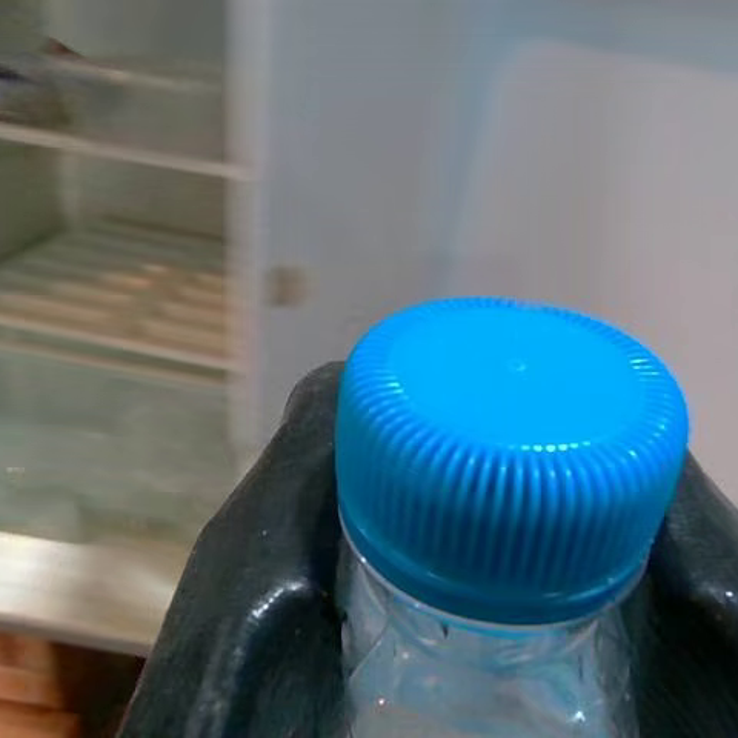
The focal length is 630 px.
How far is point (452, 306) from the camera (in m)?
0.071
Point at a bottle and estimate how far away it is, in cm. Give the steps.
Location: (512, 434)
Edge pixels: (340, 518), (661, 518)
Size in pixels = 661 - 340 = 321 px
Actual size ~ 3.1 cm
Distance = focal length * actual size / size in pixels = 630 * 3.1 / 321 = 6.1 cm
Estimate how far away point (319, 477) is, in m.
0.066
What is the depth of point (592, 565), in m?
0.056
